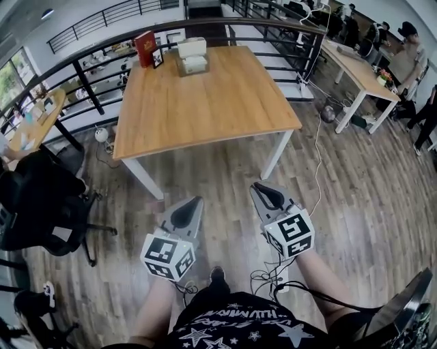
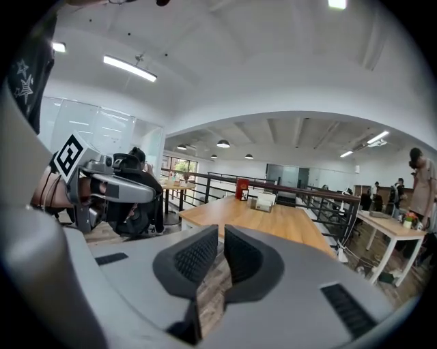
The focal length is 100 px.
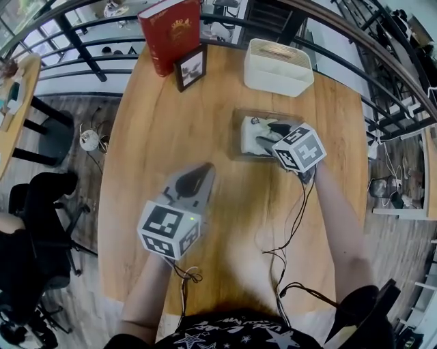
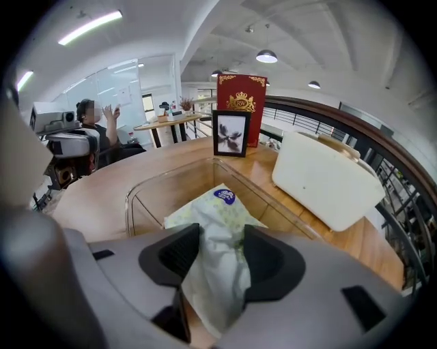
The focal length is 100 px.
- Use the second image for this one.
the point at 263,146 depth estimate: 7.0 meters
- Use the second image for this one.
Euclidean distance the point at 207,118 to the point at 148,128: 2.4 meters
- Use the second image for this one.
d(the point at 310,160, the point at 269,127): 3.6 meters
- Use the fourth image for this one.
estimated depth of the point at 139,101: 2.1 meters
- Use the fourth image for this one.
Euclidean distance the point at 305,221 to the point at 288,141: 0.2 meters
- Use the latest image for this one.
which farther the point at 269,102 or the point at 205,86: The point at 205,86
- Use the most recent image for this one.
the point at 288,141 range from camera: 0.2 meters
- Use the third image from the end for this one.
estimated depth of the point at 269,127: 4.8 meters
